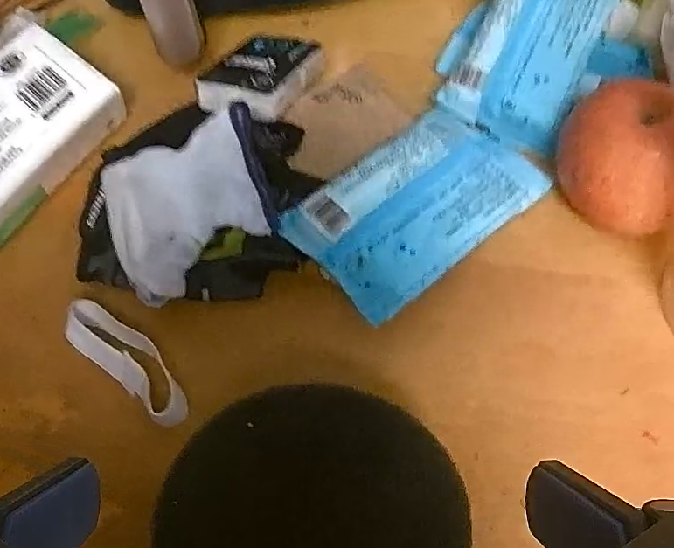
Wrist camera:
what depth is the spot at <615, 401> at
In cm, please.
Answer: 26.7 cm
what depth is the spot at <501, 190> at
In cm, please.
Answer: 31.5 cm
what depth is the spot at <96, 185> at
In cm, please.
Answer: 34.4 cm
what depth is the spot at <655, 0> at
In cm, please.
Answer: 35.0 cm
